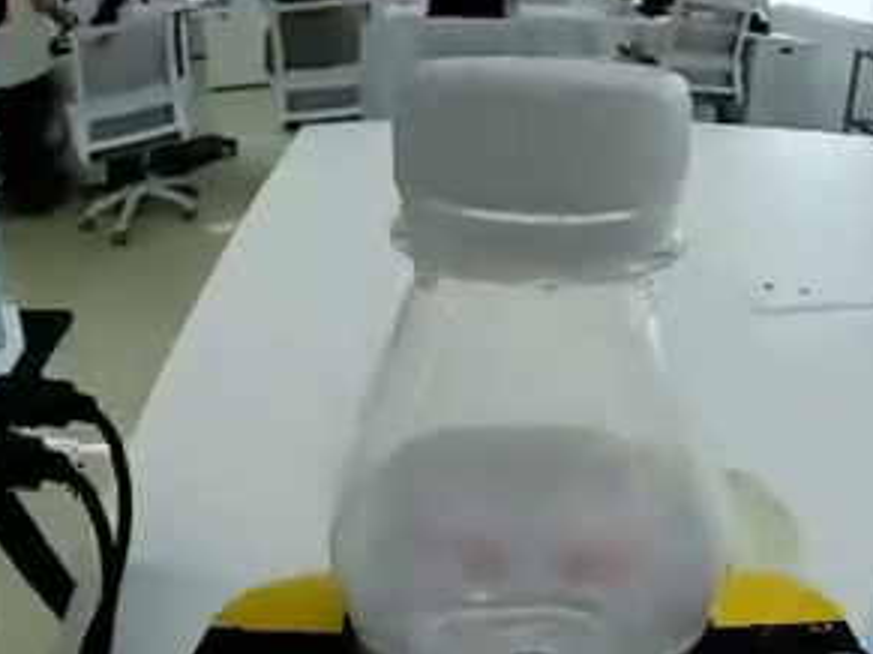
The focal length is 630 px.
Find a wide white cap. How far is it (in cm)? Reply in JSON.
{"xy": [541, 166], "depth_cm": 5.6}
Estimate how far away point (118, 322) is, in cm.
174.8
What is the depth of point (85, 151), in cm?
203.6
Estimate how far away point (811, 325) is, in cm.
46.9
